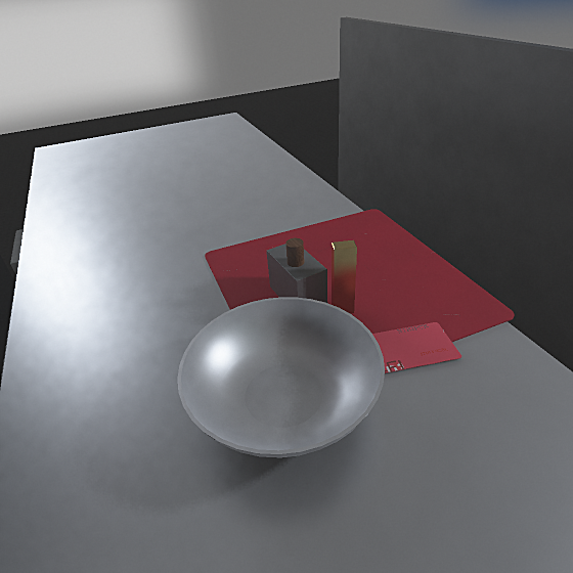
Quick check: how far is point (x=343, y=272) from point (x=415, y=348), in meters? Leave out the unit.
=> 0.106
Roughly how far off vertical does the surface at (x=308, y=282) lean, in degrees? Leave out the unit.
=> 1
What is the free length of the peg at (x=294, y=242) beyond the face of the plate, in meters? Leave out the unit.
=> 0.026
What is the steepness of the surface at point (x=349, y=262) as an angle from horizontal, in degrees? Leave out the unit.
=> 90
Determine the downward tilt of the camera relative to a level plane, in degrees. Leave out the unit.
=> 37
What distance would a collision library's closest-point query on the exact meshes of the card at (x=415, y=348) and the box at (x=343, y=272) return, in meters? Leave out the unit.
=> 0.037
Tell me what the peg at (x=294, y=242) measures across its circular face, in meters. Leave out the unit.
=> 0.019
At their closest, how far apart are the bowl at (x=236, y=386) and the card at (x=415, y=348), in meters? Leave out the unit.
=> 0.030
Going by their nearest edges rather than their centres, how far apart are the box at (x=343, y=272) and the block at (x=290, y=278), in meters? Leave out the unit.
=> 0.004
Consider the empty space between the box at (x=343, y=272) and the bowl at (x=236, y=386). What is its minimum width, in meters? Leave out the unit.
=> 0.036
